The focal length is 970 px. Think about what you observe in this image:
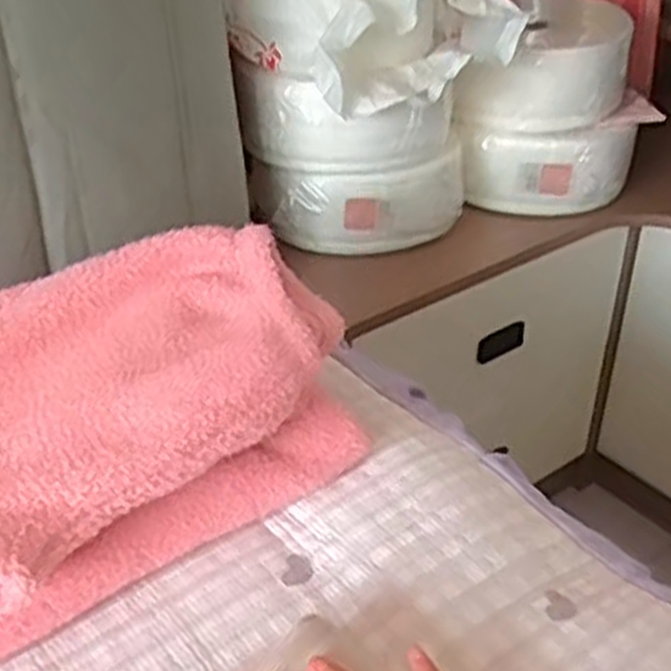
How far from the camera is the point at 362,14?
0.959m

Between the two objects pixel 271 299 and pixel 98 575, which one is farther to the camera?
pixel 271 299

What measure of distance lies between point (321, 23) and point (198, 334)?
0.495 metres

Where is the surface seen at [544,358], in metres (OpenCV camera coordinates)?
(0.322, 0.035, 1.494)

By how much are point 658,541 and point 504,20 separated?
32.98 inches

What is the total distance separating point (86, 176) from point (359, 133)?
1.027 feet

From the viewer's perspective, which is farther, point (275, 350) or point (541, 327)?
point (541, 327)

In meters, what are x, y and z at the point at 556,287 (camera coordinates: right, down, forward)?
(0.322, -0.070, 1.414)

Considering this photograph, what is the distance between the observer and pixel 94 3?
0.804 m

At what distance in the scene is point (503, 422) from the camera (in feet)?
5.171

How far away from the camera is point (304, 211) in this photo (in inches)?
44.34

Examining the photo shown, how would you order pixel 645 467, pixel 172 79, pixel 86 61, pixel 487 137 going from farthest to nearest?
pixel 645 467, pixel 487 137, pixel 172 79, pixel 86 61

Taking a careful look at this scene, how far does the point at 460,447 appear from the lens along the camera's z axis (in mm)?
737

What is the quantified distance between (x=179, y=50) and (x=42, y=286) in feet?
1.143

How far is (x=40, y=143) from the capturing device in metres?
0.809

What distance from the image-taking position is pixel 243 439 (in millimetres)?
602

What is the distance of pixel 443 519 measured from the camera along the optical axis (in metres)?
0.664

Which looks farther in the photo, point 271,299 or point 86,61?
point 86,61

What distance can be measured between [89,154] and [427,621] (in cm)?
49.6

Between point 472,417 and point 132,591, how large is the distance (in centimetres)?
102.9

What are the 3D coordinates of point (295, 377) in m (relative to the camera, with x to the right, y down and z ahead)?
(-0.026, 0.028, 0.633)

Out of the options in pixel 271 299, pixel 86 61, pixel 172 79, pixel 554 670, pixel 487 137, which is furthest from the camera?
pixel 487 137

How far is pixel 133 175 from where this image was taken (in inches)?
34.82
